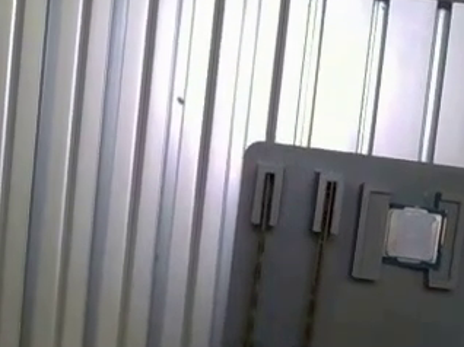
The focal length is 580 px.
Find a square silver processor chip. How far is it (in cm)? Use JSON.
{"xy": [415, 229], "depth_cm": 34.9}
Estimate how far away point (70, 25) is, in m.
0.351
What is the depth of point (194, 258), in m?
0.364
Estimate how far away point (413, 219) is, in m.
0.348
